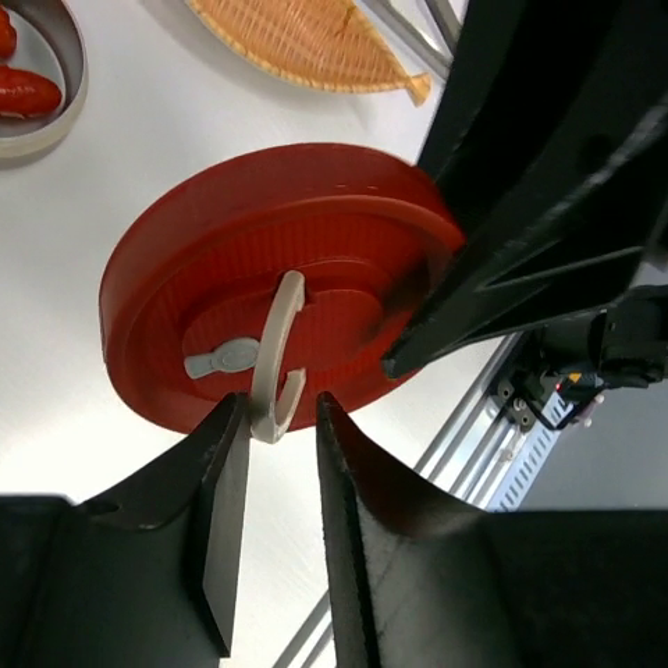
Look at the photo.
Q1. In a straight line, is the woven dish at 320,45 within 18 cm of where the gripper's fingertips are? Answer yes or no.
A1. No.

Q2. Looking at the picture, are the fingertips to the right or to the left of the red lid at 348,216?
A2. Left.

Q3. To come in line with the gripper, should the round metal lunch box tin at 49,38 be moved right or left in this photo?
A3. Right.

